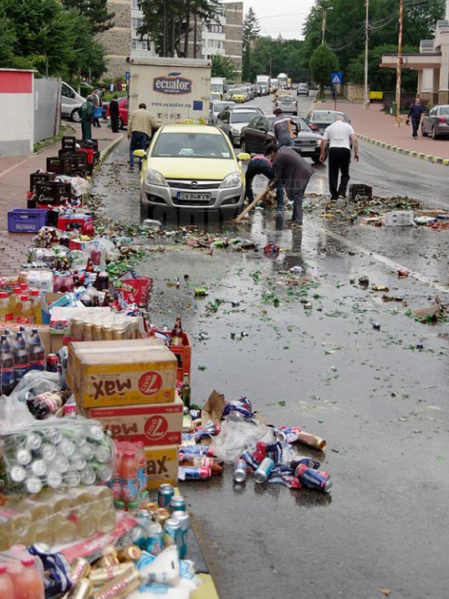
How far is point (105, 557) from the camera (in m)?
3.79
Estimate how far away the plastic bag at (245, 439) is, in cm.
557.0
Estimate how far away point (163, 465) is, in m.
4.86
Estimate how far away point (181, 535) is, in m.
4.16
